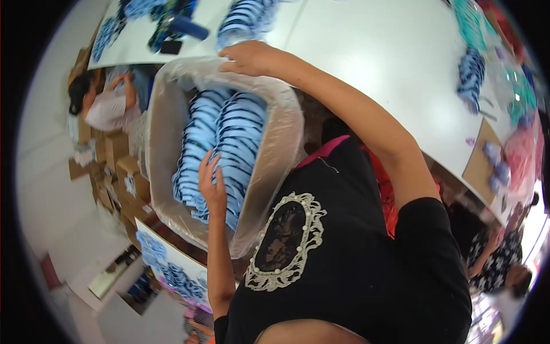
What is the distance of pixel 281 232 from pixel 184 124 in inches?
20.26

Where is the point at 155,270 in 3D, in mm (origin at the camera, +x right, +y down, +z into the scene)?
(-1544, 1137, 1417)

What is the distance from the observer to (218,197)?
16.31 inches

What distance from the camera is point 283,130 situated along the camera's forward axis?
0.389 m

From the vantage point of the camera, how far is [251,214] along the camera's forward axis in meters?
0.482

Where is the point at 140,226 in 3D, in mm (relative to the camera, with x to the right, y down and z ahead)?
(-1342, 486, 1165)

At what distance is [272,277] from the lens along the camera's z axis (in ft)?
0.726

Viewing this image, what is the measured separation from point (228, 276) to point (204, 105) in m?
0.527

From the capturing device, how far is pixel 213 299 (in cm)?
34.8

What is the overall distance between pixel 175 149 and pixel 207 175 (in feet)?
0.990

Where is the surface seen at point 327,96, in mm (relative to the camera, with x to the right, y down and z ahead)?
(60, -113, 236)

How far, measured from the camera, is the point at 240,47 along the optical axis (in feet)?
0.795

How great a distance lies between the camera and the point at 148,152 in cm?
44.6

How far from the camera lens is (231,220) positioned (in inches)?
24.11

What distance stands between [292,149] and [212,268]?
0.388 m

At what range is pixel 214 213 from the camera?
1.376 ft
